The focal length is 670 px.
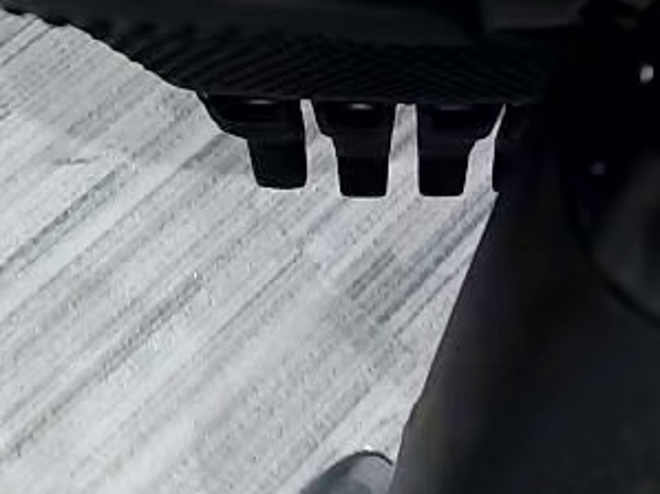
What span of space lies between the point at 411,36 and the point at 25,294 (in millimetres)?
636

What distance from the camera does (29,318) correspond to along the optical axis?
62.9 centimetres

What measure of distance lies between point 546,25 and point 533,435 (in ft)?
0.13

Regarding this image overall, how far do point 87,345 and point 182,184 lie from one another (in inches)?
6.61

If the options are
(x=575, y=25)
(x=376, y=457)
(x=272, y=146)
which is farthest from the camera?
(x=376, y=457)

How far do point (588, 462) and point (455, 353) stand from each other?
1.9 centimetres

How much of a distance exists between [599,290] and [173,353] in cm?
59.1

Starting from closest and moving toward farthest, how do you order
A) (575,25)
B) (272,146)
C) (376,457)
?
(575,25) < (272,146) < (376,457)

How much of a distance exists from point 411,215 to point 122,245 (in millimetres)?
269

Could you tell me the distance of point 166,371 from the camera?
61.3 cm

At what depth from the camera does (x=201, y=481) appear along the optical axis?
586 mm

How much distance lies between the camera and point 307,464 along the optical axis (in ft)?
1.92

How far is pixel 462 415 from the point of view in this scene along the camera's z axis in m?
0.07

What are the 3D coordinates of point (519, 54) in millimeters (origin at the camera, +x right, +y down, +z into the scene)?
(20, -20, 70)

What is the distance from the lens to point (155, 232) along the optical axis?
648 millimetres

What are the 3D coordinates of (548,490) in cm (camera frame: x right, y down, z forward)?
(2.2, 2.5, 6.5)

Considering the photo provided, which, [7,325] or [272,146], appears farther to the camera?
[7,325]

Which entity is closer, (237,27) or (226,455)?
(237,27)

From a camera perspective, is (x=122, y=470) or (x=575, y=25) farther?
(x=122, y=470)

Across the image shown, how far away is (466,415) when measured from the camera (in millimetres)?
71

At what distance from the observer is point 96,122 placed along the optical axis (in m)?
0.68

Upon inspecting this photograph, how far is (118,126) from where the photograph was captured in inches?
26.76

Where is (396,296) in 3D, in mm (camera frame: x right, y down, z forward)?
(64, 47, 626)
